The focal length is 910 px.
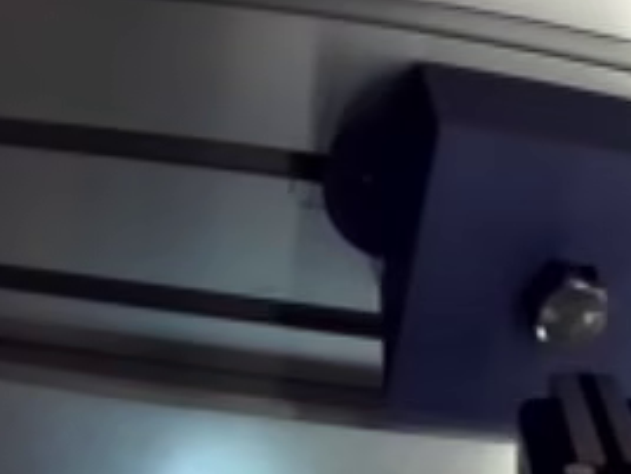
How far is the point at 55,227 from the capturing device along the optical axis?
0.28m

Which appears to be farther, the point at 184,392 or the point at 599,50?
the point at 184,392

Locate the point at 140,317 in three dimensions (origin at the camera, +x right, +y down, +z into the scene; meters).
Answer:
(-0.058, 0.026, 0.295)

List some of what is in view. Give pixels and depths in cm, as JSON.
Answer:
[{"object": "block", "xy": [490, 201], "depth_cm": 20.0}, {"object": "bolt", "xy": [568, 312], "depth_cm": 20.2}]

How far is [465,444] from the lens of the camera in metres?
0.29

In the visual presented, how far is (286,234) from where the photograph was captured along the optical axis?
0.28 m

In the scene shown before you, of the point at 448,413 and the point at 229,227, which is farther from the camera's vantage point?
the point at 229,227

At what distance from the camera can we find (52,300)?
295mm

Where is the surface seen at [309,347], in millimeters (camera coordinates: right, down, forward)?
(-2, 36, 297)

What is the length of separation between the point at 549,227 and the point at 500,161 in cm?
2.0

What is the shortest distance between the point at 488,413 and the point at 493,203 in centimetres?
5.5

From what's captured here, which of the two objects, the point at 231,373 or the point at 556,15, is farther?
the point at 231,373

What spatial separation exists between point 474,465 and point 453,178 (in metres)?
0.14

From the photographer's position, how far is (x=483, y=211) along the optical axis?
201 mm

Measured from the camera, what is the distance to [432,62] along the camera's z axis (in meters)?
0.26

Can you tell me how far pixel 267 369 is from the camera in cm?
30.1

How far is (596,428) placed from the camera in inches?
5.80

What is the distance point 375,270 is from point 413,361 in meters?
0.07
